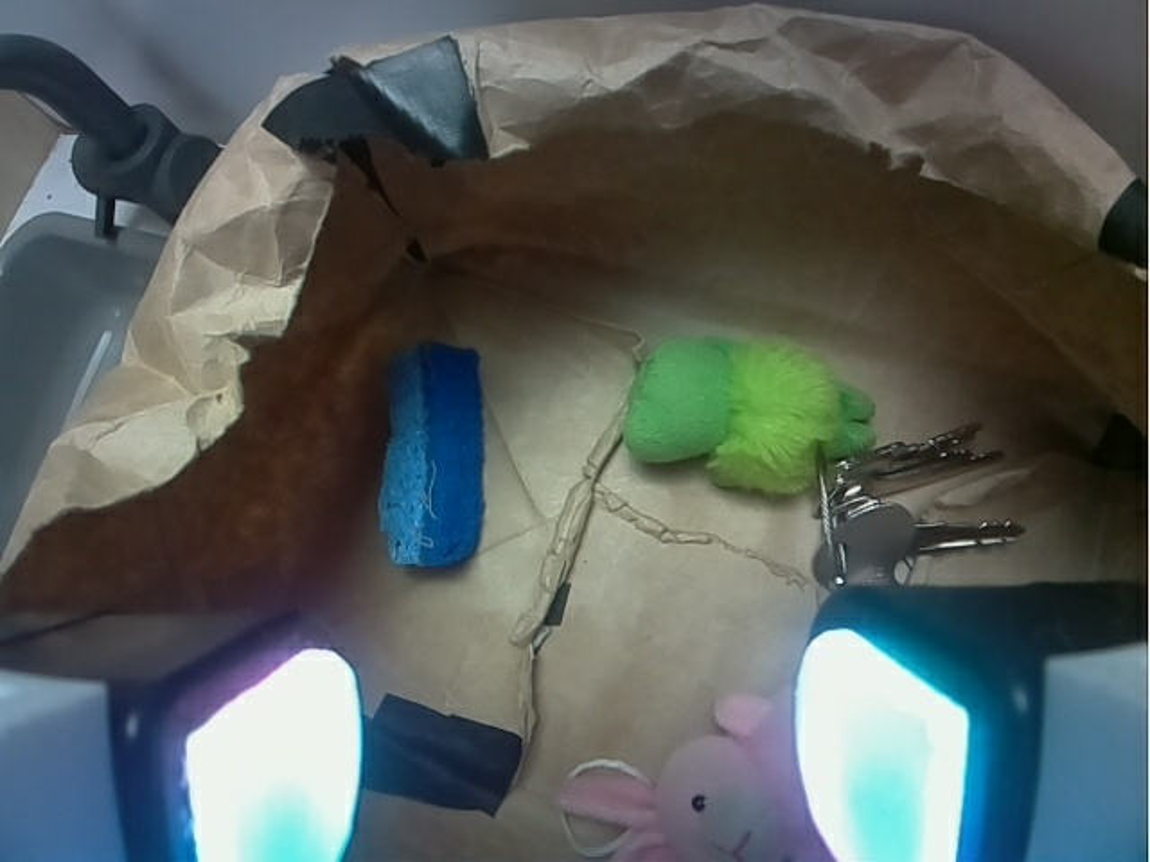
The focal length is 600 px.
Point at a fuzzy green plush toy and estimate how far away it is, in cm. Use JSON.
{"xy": [757, 408], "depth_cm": 16.1}
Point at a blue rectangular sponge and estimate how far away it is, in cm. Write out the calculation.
Pixel: (433, 471)
Opposite edges: (431, 343), (431, 566)
Size in pixels = 566 − 343 = 223 px
Physical size ≈ 6.7 cm
Distance = focal length × physical size / size in pixels = 600 × 6.7 / 223 = 18.0 cm
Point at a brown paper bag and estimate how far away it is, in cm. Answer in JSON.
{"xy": [868, 193], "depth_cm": 15.0}
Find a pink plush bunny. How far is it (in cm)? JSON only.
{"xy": [725, 800], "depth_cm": 14.2}
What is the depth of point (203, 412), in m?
0.102
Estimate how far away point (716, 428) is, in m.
0.163
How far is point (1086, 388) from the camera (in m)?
0.163
